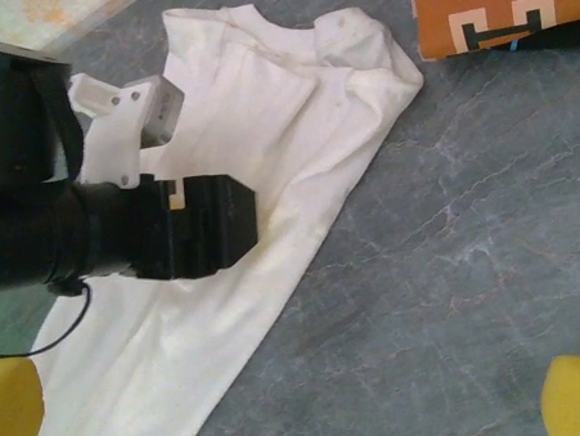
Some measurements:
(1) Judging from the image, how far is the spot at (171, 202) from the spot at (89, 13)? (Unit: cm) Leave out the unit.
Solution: 41.7
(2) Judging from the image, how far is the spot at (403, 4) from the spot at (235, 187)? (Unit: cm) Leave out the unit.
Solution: 19.0
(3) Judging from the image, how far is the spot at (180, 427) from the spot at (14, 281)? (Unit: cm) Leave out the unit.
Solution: 19.5
